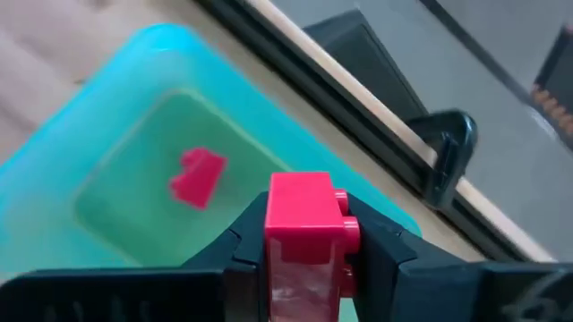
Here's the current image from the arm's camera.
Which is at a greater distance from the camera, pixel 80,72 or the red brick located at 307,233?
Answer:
Pixel 80,72
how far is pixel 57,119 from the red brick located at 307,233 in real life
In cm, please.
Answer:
About 18.5 cm
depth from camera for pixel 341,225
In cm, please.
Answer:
About 7.3 cm
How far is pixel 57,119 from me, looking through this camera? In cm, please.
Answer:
About 17.8 cm
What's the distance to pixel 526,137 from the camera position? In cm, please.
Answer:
About 128.4 cm
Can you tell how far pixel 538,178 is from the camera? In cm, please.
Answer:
About 127.9 cm
